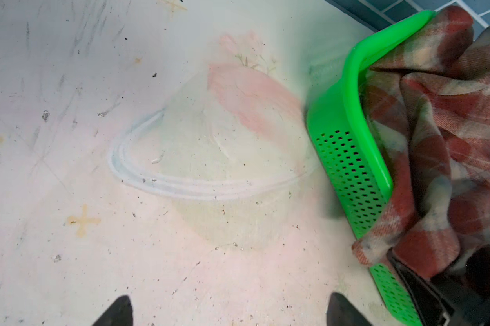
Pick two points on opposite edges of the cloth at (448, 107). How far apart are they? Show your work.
Actual size ≈ 27.5 cm
Endpoints: (440, 272), (454, 6)
Apparent size = √((454 − 440)² + (272 − 6)²) = 266 px
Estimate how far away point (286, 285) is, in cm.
29.4
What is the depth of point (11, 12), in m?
0.210
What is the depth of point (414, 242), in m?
0.229
